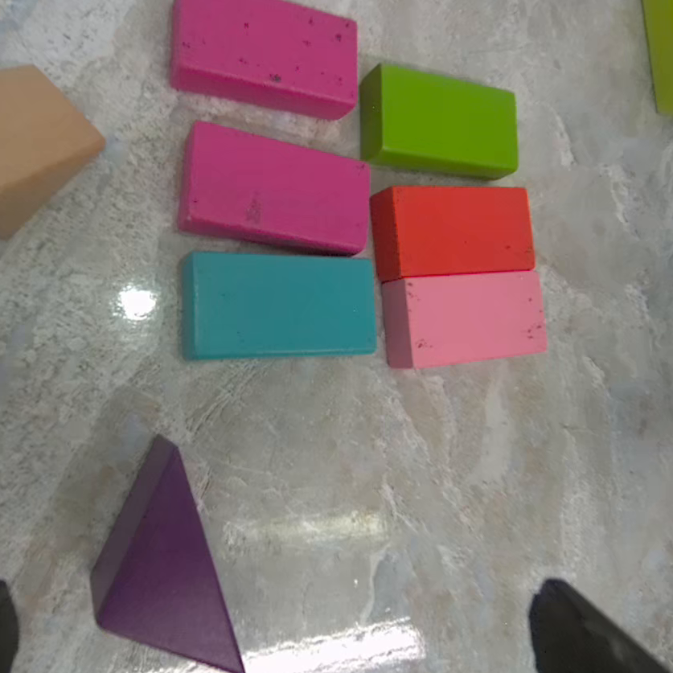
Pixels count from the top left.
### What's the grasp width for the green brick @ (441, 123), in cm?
My estimate is 3.3 cm.

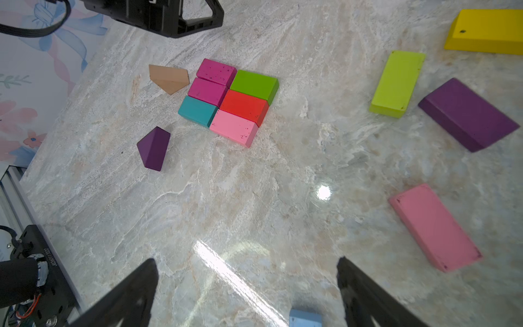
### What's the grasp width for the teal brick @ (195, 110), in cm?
My estimate is 3.0 cm.

